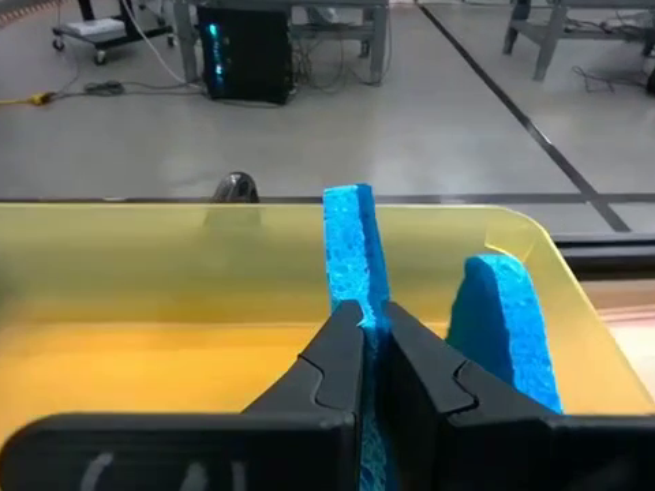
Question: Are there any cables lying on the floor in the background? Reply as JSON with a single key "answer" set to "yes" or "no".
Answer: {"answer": "yes"}

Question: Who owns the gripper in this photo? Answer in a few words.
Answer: Can't tell from the photo.

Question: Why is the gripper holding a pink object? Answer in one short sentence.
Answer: The object held by the gripper is blue, not pink.

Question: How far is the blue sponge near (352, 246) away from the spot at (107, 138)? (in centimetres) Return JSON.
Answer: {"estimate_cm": 239}

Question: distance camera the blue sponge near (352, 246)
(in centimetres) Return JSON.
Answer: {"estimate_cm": 13}

